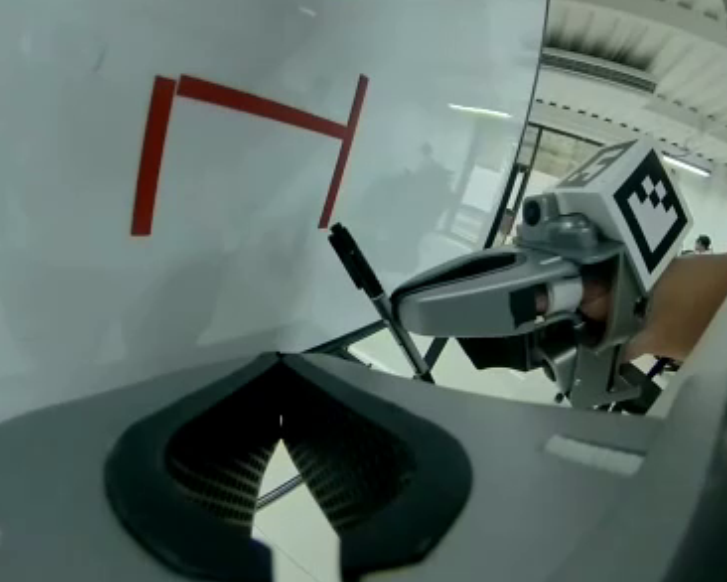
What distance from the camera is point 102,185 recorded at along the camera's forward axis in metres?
0.095

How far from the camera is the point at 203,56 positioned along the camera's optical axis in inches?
3.89

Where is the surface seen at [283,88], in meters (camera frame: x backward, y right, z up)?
(-0.143, -0.042, 0.117)

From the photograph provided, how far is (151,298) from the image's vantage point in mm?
148

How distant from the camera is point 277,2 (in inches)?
4.29

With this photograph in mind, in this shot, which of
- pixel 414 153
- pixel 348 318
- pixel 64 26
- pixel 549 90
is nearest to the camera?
pixel 64 26

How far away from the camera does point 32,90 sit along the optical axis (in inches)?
2.02

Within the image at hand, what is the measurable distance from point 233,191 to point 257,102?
0.054m

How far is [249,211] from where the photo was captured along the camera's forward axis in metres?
0.172

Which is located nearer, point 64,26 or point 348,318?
point 64,26

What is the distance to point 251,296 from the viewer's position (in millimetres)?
213

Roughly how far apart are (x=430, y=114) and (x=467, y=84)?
108 mm

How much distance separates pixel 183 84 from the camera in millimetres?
100

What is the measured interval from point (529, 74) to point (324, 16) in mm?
683

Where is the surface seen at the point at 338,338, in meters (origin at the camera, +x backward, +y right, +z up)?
(-0.363, -0.028, -0.057)

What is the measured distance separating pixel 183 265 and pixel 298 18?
16.4 cm

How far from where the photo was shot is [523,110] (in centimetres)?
62.4

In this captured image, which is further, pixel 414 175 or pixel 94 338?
pixel 414 175

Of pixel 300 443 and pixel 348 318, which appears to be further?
pixel 348 318

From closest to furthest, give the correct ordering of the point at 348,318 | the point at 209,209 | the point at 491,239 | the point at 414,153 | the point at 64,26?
the point at 64,26, the point at 209,209, the point at 414,153, the point at 348,318, the point at 491,239

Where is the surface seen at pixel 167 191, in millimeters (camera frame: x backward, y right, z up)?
(-123, -98, 47)

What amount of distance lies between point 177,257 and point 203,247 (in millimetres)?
17

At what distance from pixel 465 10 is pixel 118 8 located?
1.191ft
